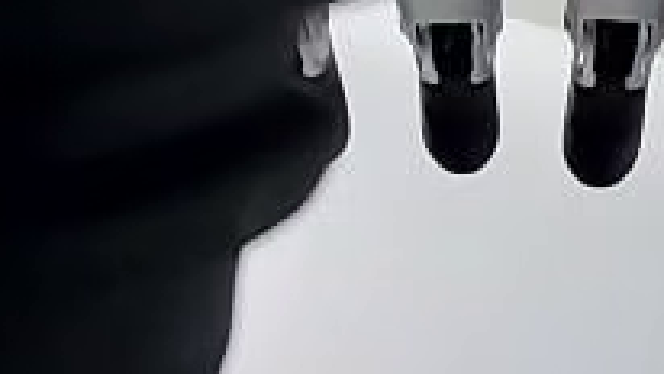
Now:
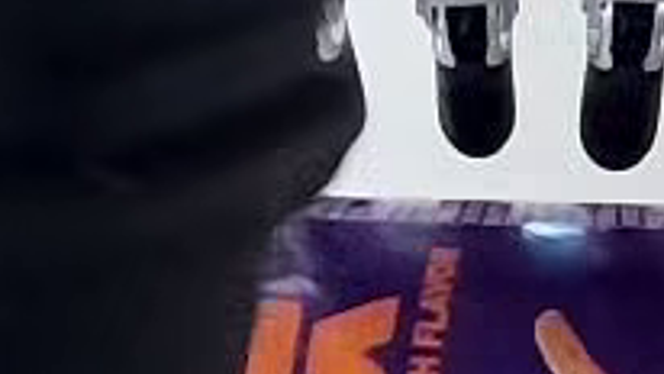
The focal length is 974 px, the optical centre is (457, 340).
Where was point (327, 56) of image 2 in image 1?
on the gripper
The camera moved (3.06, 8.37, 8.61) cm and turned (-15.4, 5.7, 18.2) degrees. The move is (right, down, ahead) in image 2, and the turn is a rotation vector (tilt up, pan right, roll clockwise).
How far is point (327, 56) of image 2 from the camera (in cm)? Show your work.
In image 1: it moves with the camera, so can't triangulate
Estimated depth ~ 6.1 cm
